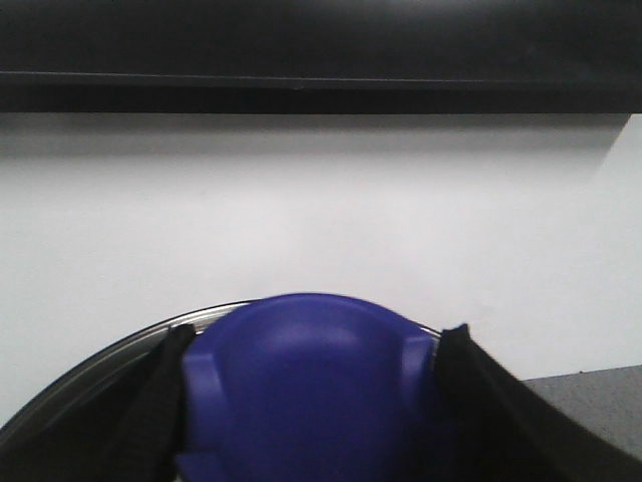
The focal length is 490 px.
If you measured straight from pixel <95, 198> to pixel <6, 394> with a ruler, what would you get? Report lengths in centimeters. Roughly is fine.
roughly 18 cm
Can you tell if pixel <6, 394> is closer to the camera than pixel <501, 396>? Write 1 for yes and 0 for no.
0
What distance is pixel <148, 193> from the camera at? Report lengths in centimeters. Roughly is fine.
roughly 36 cm
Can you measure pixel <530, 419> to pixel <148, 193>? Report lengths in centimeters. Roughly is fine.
roughly 33 cm
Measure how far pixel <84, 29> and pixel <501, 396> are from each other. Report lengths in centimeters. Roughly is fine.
roughly 28 cm
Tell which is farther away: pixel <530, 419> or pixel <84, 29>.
pixel <84, 29>
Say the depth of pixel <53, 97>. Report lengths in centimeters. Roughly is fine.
roughly 27 cm
